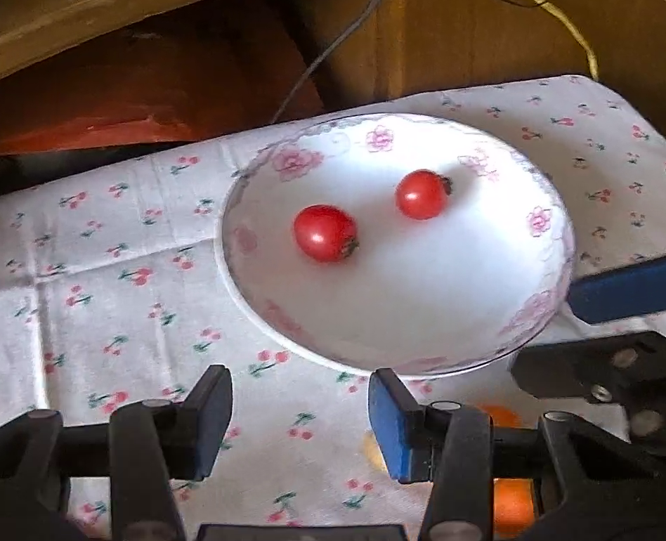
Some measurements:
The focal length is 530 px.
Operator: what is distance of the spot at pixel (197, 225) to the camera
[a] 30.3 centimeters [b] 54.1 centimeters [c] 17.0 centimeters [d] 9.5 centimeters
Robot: [a] 30.3 centimeters
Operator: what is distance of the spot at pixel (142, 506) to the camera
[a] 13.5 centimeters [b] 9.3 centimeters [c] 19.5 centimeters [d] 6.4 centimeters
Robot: [d] 6.4 centimeters
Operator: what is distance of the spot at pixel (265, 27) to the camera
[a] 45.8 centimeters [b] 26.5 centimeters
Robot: [a] 45.8 centimeters
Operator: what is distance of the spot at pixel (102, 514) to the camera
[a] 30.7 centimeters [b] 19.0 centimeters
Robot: [b] 19.0 centimeters
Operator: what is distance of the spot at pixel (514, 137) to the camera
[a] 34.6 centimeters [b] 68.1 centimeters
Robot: [a] 34.6 centimeters
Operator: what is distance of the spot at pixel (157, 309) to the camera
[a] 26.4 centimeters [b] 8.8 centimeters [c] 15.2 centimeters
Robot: [a] 26.4 centimeters
